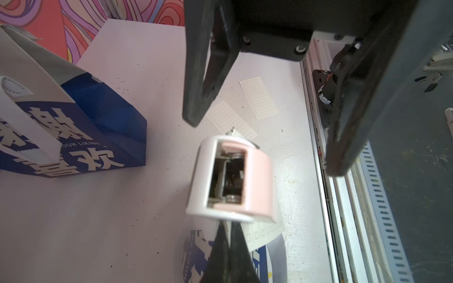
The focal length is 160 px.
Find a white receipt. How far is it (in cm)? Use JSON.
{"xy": [257, 94], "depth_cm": 46.8}
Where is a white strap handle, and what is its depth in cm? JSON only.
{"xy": [52, 144], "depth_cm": 22.0}
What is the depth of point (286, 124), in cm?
42.9
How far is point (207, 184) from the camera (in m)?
0.07
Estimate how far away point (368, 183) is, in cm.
37.1
